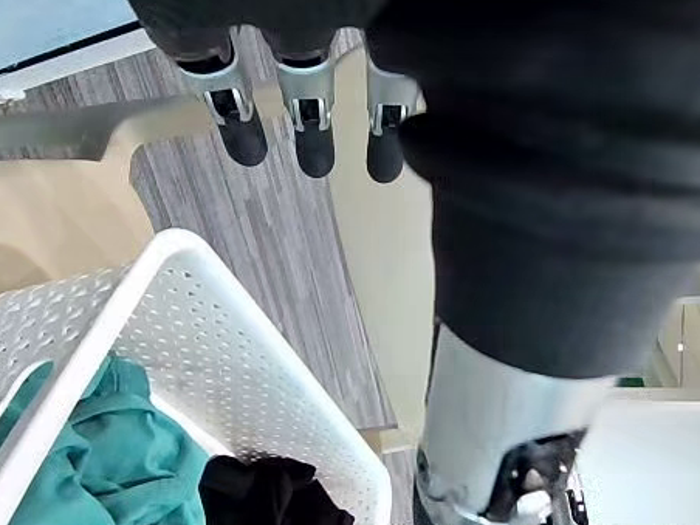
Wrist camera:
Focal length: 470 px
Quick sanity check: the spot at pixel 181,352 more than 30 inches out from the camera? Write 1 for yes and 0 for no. 0
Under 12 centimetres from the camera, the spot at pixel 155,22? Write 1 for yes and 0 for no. 1
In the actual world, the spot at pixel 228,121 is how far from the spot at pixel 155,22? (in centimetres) About 8.9 centimetres, straight-line.
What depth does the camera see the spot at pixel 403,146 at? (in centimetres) 6.7 centimetres, roughly.
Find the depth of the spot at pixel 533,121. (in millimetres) Somewhere near 59 millimetres.
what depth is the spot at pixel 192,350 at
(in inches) That's 12.3 inches.
